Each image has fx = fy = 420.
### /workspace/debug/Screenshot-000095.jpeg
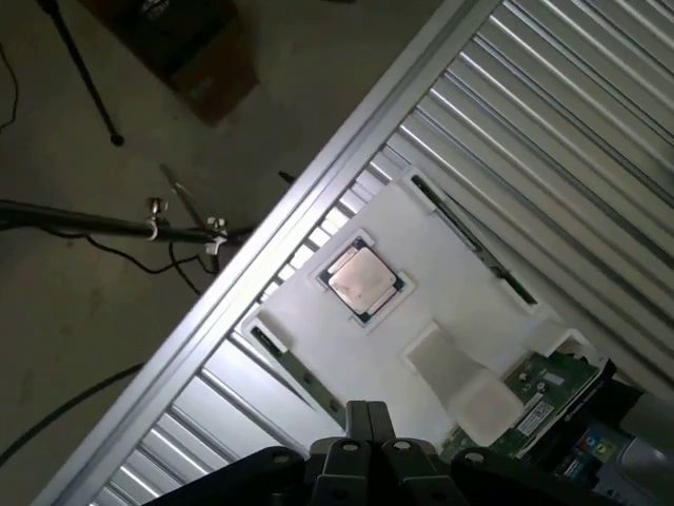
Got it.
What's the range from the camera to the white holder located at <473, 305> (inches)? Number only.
13.2

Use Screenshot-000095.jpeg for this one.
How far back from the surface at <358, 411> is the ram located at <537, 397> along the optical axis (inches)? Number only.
5.5

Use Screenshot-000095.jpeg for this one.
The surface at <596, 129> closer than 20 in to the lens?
Yes.

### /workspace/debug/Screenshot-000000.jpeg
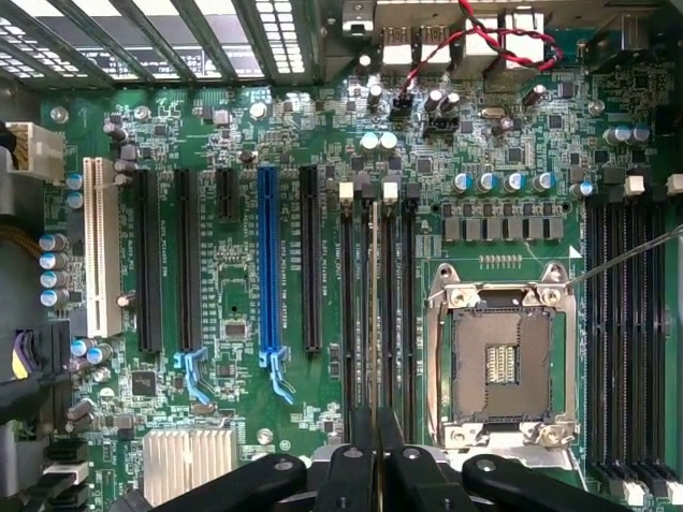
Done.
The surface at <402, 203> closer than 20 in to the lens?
Yes.

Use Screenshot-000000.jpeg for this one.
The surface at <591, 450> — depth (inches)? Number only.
8.3

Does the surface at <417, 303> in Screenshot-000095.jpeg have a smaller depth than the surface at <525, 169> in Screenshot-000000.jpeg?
No.

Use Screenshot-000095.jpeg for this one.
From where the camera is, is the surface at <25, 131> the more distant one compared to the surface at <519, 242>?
Yes.

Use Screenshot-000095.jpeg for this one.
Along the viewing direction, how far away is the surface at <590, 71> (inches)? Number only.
13.6

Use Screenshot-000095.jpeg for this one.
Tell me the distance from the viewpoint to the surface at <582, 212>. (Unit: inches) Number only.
13.6

